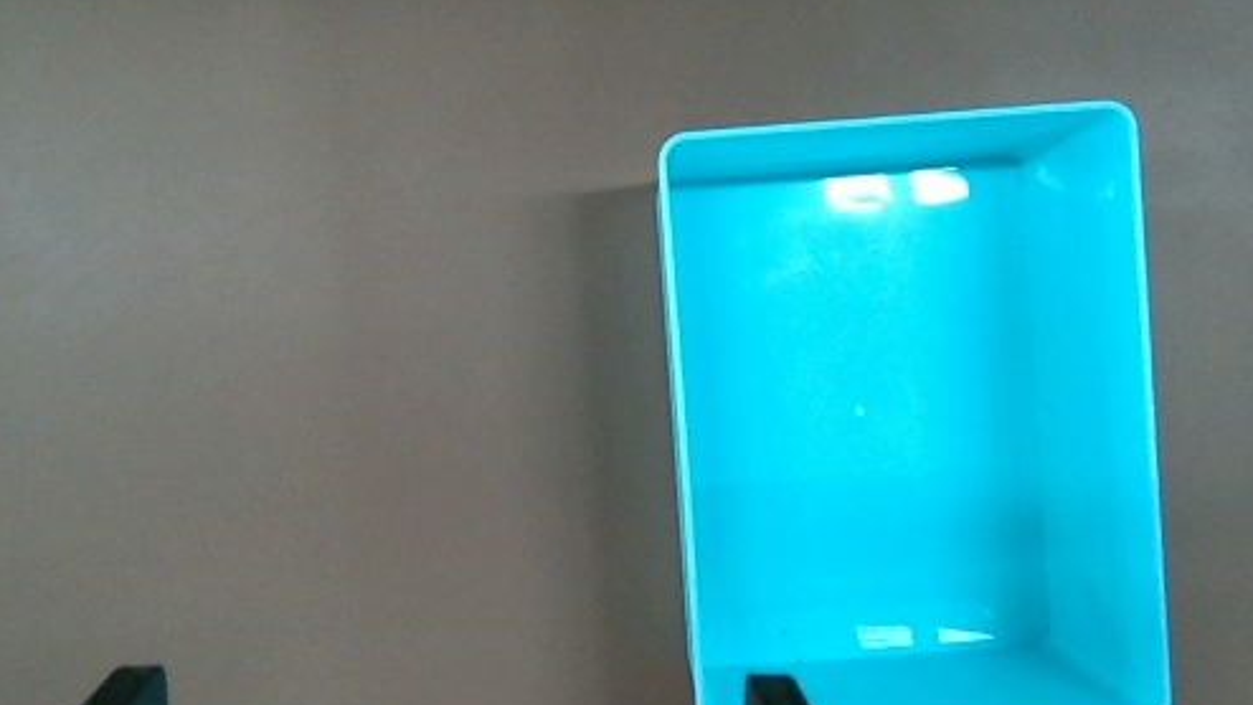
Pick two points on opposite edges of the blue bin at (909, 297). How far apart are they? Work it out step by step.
True size ≈ 24.8 cm
Opposite edges: (678, 446), (1151, 413)
Size in pixels = √((1151 − 678)² + (446 − 413)²) = 474 px
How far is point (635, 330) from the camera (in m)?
0.592
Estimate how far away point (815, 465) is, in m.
0.591
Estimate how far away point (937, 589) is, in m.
0.590
